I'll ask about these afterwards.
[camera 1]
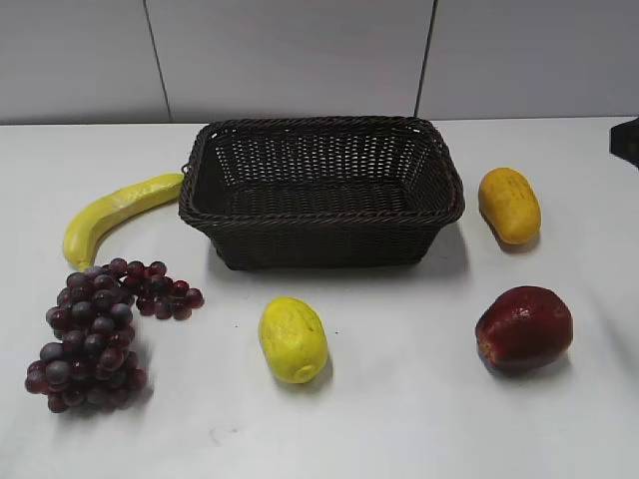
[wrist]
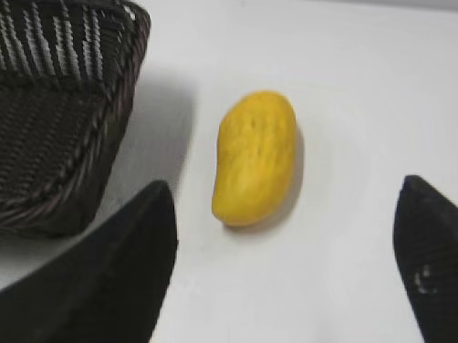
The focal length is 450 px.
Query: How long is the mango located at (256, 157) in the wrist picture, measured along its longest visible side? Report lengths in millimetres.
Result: I'd guess 106 mm.
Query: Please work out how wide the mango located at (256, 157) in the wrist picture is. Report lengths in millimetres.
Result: 58 mm
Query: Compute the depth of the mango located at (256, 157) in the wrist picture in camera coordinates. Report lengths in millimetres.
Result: 315 mm or so.
